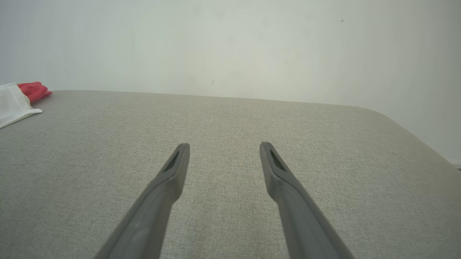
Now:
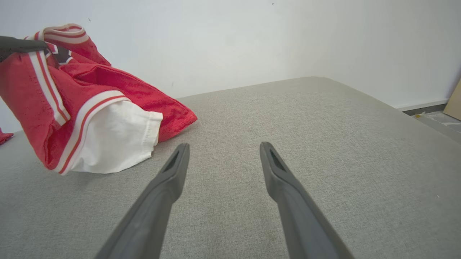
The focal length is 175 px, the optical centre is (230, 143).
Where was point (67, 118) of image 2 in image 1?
moved
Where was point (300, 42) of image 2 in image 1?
[359, 68]
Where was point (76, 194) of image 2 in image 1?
[100, 182]
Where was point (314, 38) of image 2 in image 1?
[377, 67]
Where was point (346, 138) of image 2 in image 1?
[413, 201]
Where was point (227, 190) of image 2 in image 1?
[267, 230]
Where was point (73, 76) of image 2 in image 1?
moved
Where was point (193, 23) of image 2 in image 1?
[253, 24]
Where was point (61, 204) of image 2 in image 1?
[82, 188]
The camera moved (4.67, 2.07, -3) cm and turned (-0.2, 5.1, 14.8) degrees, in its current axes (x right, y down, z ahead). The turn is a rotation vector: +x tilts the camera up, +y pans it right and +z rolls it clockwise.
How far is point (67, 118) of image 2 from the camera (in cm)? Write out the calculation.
Match in image 1: it moved, so can't triangulate
Estimated depth ≈ 20.6 cm
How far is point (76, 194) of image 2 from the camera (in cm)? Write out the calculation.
Match in image 1: (100, 182)
Lens distortion: too large to triangulate
Estimated depth ≈ 23.3 cm
